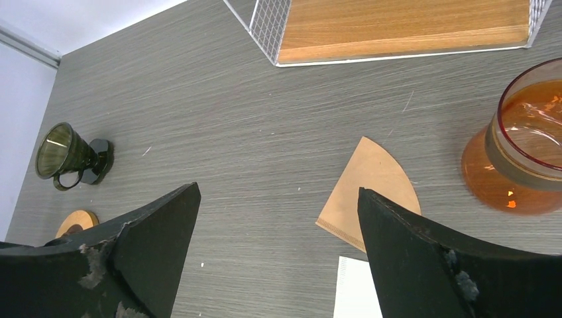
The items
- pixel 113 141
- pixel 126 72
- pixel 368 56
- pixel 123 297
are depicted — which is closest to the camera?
pixel 123 297

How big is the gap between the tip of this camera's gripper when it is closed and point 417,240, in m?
0.078

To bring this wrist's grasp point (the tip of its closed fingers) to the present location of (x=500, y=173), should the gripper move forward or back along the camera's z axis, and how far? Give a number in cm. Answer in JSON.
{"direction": "forward", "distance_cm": 6.2}

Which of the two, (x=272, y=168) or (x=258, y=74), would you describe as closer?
(x=272, y=168)

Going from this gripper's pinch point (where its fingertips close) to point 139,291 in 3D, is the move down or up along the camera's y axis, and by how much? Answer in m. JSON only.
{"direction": "down", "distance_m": 0.024}

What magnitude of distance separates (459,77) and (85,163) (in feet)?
1.980

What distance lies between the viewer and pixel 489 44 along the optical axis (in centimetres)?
30.0

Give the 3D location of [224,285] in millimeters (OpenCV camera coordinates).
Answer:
(-76, 164, 370)

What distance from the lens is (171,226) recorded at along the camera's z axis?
115 millimetres

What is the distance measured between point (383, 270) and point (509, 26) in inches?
12.72

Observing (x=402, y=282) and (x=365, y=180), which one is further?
(x=365, y=180)

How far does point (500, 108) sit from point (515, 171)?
0.162 ft

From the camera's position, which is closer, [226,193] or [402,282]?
[402,282]

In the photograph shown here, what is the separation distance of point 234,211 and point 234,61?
25.1 centimetres

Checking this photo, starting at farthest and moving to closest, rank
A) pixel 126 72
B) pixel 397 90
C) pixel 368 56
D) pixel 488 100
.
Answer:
pixel 126 72 > pixel 368 56 > pixel 397 90 > pixel 488 100

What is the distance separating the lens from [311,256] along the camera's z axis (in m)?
0.332

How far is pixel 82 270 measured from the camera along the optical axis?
0.064 metres

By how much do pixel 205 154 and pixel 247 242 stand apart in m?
0.158

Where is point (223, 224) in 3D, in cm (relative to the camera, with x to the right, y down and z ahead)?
(-8.2, 8.9, 39.8)

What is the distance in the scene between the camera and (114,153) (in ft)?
1.825

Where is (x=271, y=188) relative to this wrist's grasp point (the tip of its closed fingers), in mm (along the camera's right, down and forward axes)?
(-12, 21, 231)

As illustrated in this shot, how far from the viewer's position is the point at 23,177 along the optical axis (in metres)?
0.745

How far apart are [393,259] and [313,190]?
0.823 feet

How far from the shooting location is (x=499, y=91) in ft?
0.961

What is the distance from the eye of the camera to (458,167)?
0.291 metres

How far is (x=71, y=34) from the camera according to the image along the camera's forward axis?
2.408 ft

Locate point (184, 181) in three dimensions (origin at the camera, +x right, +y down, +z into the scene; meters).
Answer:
(-0.155, 0.034, 0.453)
